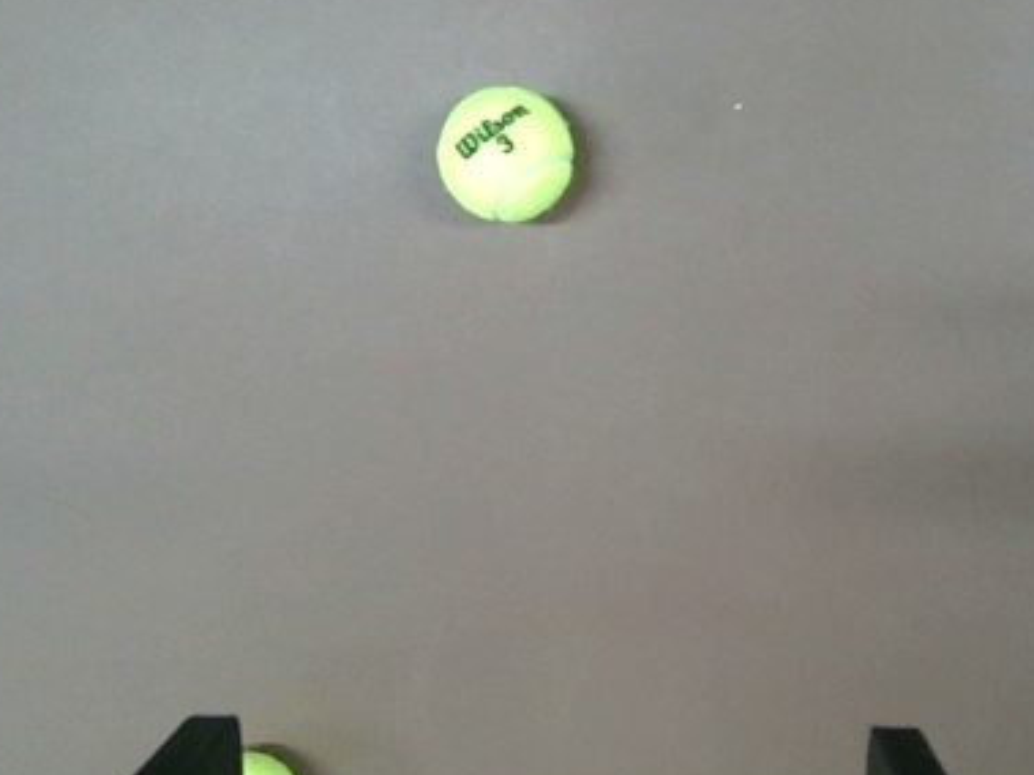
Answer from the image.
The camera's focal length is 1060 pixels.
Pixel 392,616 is 0.0 cm above the tabletop.
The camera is 58.2 cm above the tabletop.
